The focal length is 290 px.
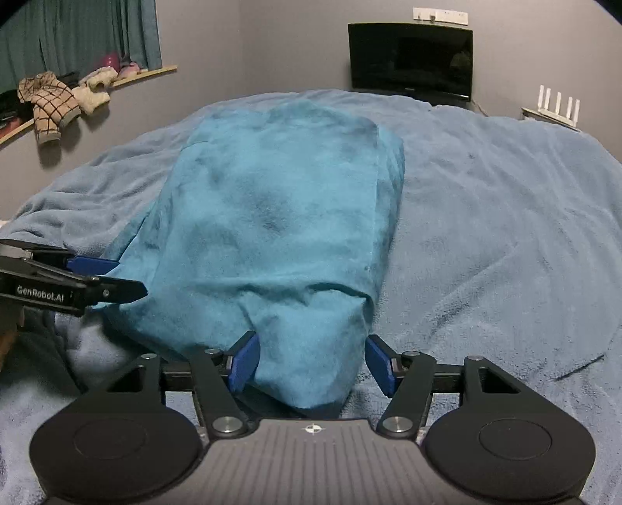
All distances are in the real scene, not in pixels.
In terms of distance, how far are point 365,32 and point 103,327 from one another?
6.668ft

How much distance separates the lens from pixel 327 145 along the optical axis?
27.8 cm

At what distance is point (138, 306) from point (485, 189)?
1.582ft

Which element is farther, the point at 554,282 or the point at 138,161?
the point at 138,161

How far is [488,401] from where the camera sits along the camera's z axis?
0.061 m

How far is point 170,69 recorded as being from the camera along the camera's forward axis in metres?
1.617

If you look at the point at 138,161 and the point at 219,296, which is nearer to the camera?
the point at 219,296

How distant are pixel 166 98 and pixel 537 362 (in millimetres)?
2442

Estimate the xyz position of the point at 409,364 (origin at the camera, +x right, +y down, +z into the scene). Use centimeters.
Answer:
(3.4, 3.2, 9.4)

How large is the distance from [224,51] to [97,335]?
2.685 metres

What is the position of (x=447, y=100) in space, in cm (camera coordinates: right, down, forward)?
(85.9, -108.7, 146.3)

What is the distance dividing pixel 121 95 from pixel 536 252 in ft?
7.428

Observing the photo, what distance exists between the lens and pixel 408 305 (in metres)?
0.260

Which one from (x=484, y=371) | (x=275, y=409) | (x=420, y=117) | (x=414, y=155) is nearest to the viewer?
(x=484, y=371)

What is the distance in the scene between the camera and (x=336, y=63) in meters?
1.798

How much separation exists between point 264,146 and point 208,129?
107 mm

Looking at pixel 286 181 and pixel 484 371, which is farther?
pixel 286 181

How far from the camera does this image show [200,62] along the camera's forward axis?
1806 mm

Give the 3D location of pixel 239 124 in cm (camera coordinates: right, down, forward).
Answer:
(-9.2, -18.9, 33.1)

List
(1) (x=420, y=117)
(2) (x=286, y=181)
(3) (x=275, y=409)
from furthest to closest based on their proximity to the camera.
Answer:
(1) (x=420, y=117) > (2) (x=286, y=181) > (3) (x=275, y=409)

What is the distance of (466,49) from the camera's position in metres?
1.152

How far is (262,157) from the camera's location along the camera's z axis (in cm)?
25.9

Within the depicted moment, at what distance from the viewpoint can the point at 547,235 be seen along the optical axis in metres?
0.300
